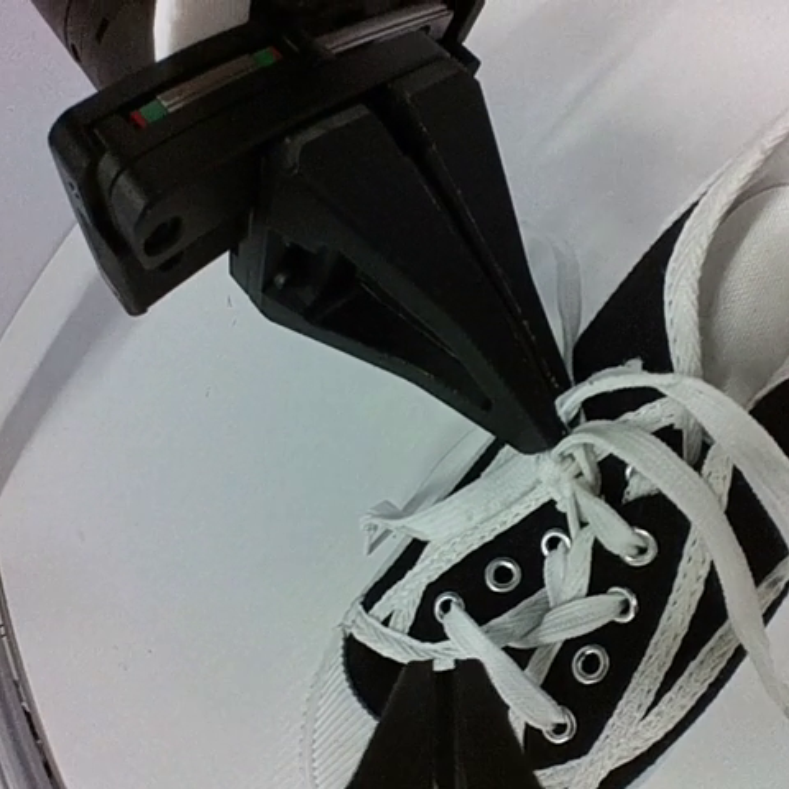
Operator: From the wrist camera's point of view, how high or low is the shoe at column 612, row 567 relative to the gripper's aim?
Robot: 0.008 meters up
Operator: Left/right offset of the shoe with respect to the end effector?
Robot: 0.034 meters to the right
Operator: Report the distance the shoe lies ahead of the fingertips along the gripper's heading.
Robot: 0.021 meters
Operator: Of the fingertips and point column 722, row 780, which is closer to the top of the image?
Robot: the fingertips
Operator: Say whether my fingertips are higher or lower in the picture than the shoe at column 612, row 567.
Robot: lower
